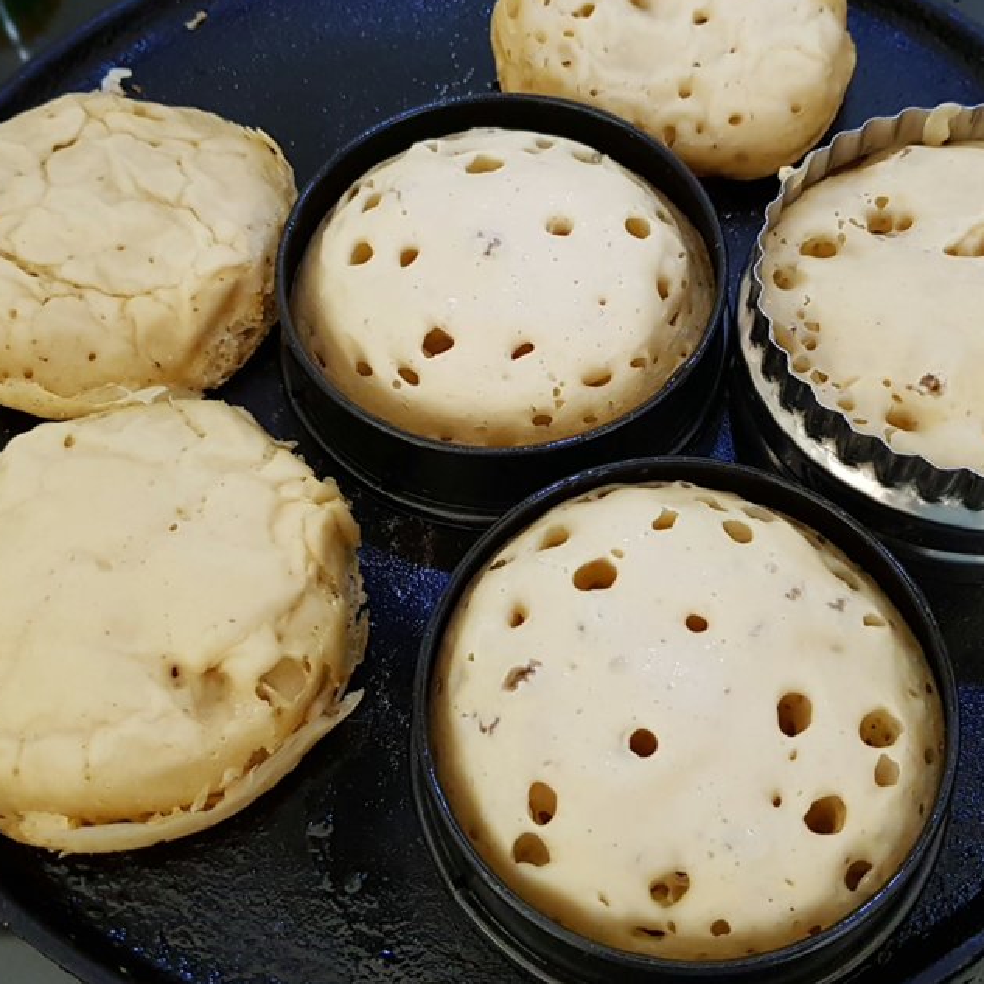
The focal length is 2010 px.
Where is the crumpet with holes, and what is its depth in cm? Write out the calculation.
Pixel: (684, 725)
Edge pixels: (450, 628), (924, 821)
Size in pixels = √((924 - 450)² + (821 - 628)²) = 512 px
True size ≈ 8.8 cm
Distance from the camera = focal length · true size / size in pixels = 2010 · 8.8 / 512 = 34.5 cm
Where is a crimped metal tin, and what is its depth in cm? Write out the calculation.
Pixel: (927, 488)
Edge pixels: (953, 103), (972, 577)
Size in pixels = √((972 - 953)² + (577 - 103)²) = 474 px
True size ≈ 9.0 cm
Distance from the camera = focal length · true size / size in pixels = 2010 · 9.0 / 474 = 38.2 cm
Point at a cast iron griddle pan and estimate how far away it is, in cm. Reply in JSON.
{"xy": [344, 838], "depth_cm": 37.3}
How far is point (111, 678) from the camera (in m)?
0.351
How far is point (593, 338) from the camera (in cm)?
38.5
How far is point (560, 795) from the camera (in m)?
0.340
